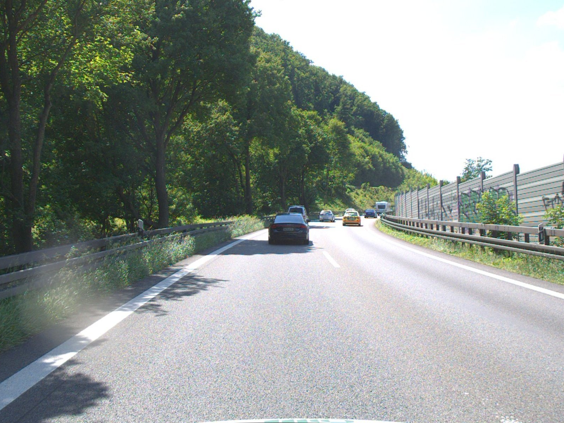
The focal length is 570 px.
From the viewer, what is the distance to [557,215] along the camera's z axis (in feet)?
51.9

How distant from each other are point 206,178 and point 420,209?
73.9ft

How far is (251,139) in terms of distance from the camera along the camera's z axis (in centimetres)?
5364

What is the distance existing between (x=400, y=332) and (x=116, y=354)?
3543 millimetres

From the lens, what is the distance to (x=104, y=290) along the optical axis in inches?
385

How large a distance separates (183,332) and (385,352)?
2541 mm

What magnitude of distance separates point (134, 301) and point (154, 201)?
84.9 feet

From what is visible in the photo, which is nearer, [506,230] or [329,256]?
[506,230]

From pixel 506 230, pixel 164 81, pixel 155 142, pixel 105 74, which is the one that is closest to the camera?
pixel 506 230

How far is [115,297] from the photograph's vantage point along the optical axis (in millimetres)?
9986

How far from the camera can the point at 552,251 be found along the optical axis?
48.2 ft

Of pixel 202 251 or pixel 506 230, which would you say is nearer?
pixel 506 230

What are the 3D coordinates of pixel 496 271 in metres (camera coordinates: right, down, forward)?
(5.91, 1.59, 15.74)

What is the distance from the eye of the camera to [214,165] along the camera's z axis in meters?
52.8

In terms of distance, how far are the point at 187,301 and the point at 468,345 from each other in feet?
15.5

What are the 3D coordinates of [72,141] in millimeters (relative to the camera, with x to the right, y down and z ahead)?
(-10221, -3243, 27723)

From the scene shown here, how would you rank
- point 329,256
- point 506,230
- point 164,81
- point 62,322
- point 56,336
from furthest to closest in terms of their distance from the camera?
1. point 164,81
2. point 329,256
3. point 506,230
4. point 62,322
5. point 56,336

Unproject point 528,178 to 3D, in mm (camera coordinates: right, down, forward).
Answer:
(8933, -1137, 20662)

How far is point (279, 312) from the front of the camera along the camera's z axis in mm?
8630

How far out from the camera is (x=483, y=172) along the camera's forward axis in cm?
2575

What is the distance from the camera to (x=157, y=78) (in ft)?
86.5

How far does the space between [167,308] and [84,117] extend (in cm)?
2004

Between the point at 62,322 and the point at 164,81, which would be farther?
the point at 164,81
